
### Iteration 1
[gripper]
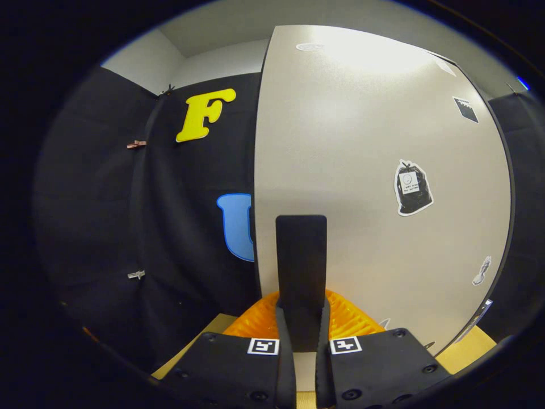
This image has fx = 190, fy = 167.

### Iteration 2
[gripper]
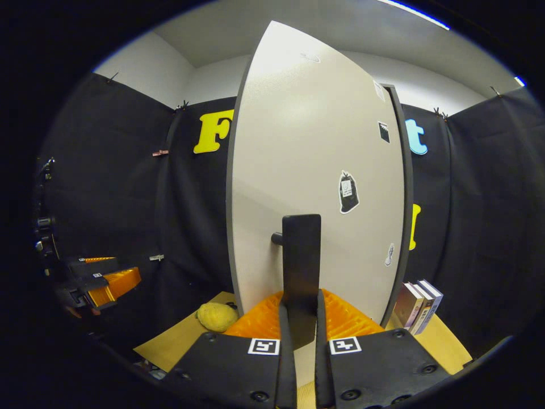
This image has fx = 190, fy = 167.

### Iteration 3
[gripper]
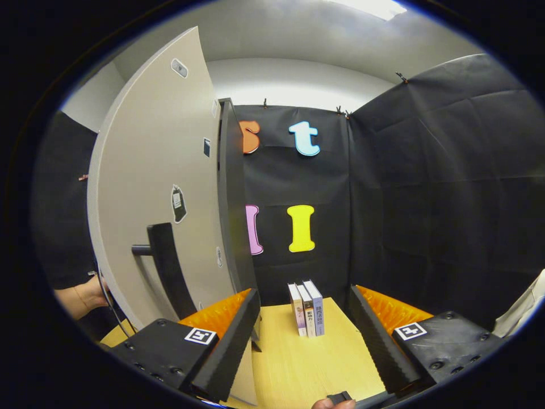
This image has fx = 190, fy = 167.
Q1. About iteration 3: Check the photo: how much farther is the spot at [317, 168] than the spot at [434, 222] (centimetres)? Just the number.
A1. 53.6

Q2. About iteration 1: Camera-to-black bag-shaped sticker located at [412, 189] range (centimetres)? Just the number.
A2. 13.9

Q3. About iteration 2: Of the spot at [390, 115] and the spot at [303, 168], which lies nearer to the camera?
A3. spot at [303, 168]

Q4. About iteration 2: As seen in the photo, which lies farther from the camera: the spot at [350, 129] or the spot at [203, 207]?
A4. spot at [203, 207]

